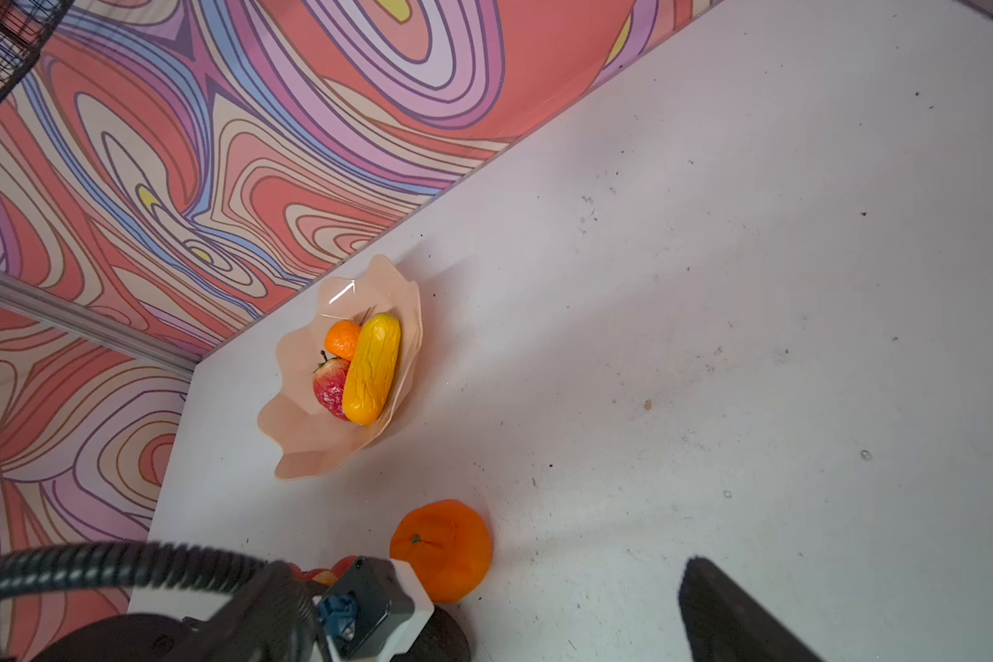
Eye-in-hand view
Q1. For a person standing where the camera is and facing the same way, which hand, left or right, is nearer to the peach-pink fruit bowl at (310, 446)?
A1. left

Q2. If the camera pans left, does the peach-pink fruit bowl at (310, 446) leave the frame later or earlier than whatever is at the centre right now?
A2. later

